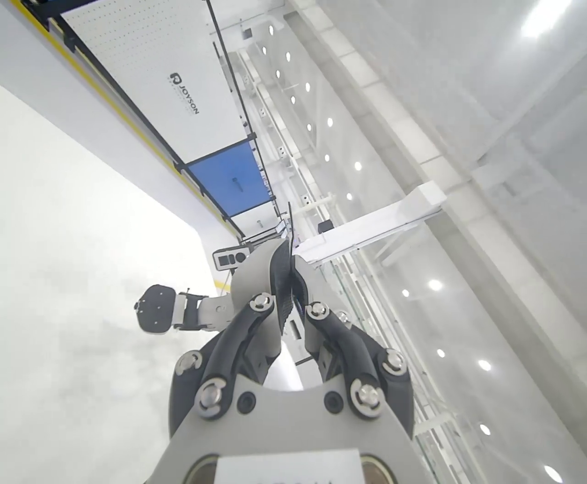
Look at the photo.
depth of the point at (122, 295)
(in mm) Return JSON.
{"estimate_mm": 361}

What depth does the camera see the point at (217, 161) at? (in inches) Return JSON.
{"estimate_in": 98.7}

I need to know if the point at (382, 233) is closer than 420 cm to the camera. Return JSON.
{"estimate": true}

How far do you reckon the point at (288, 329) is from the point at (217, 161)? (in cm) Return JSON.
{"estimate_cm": 224.3}

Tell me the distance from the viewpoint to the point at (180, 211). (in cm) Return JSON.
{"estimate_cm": 211.1}

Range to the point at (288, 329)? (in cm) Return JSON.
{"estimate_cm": 118.7}

